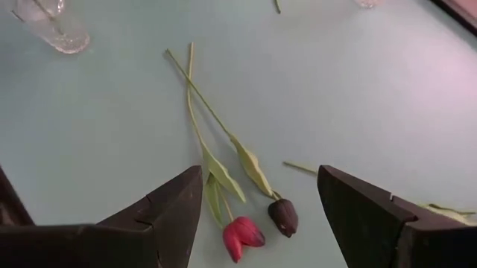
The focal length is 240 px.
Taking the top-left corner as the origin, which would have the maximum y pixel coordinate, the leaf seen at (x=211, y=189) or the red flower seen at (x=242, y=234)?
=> the red flower
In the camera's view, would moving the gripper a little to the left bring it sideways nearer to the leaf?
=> yes
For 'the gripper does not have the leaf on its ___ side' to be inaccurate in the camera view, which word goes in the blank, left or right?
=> left
